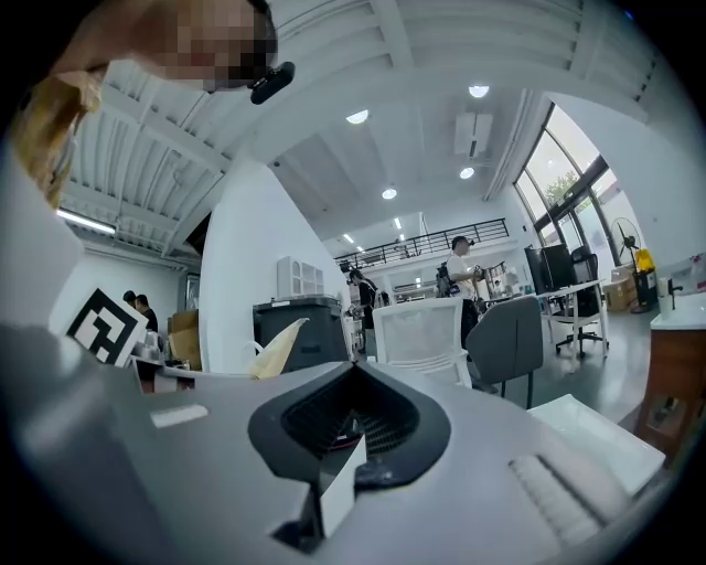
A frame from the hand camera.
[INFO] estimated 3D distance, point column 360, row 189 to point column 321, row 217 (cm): 201
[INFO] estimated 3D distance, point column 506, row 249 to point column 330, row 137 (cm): 624
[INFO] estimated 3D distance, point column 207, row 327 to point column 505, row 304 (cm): 153
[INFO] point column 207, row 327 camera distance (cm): 75
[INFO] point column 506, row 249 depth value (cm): 416
